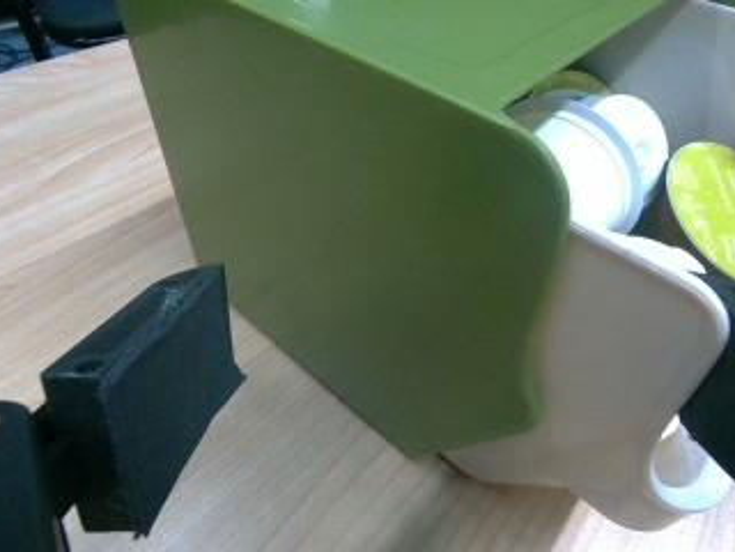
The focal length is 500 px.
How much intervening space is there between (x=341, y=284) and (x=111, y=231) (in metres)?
0.158

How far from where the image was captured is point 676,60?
165 mm

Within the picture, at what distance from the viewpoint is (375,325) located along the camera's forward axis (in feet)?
0.441

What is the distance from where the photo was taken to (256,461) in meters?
0.169

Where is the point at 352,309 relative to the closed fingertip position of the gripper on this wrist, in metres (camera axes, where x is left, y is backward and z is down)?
(0.020, -0.026, 0.002)

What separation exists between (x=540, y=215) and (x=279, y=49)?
63 millimetres

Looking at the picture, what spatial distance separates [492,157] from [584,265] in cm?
2.2

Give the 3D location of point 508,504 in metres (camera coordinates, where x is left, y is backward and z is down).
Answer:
(-0.047, -0.161, 0.075)

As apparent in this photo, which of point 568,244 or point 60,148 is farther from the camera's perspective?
point 60,148

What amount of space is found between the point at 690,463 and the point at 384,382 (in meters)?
0.081

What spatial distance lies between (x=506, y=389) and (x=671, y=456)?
0.034 meters

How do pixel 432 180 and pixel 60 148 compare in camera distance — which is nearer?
pixel 432 180

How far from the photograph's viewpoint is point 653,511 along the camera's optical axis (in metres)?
0.091

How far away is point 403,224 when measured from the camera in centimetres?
10.4

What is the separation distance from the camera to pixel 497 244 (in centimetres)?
8.8

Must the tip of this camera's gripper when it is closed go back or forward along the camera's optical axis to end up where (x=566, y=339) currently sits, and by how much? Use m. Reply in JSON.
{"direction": "back", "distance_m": 0.030}

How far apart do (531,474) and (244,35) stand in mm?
128

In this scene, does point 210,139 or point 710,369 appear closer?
point 710,369

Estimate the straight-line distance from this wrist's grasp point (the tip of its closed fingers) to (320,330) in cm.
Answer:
5.8

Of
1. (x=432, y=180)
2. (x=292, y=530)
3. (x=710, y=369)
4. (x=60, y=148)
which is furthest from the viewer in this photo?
(x=60, y=148)

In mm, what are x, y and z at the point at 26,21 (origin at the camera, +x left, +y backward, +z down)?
(549, -832, -410)

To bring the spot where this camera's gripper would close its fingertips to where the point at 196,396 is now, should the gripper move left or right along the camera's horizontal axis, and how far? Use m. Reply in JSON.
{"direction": "left", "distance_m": 0.045}

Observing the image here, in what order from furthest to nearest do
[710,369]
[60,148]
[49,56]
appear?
1. [49,56]
2. [60,148]
3. [710,369]

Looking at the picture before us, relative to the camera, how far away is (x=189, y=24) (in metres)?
0.120

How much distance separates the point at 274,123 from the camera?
0.385 ft

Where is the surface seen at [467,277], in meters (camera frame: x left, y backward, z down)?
(-0.020, -0.098, 0.000)

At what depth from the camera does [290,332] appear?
0.179 metres
